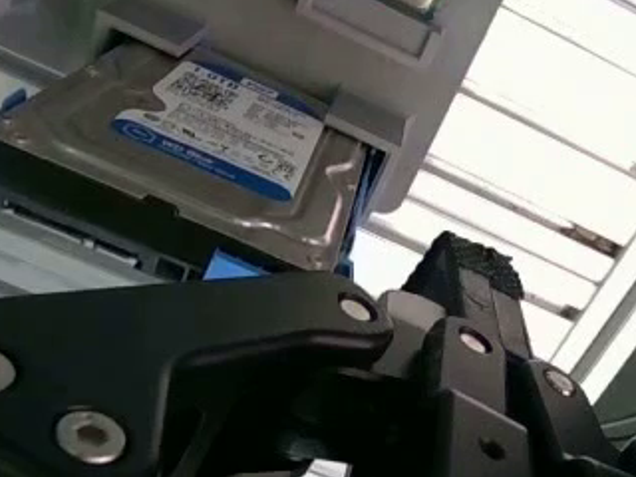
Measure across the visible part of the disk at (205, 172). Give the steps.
Real span ≈ 10.0 cm
Edges: (30, 101), (346, 230)
Span in pixels = √((346 − 30)² + (230 − 101)²) = 341 px
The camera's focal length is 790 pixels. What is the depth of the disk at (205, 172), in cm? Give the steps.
Depth = focal length × real span / span in pixels = 790 × 10.0 / 341 = 23.2 cm
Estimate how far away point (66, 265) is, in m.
0.405
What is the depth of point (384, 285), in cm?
40.5
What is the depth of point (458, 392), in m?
0.106
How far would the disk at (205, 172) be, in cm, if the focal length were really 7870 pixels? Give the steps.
Depth = focal length × real span / span in pixels = 7870 × 10.0 / 341 = 230.8 cm
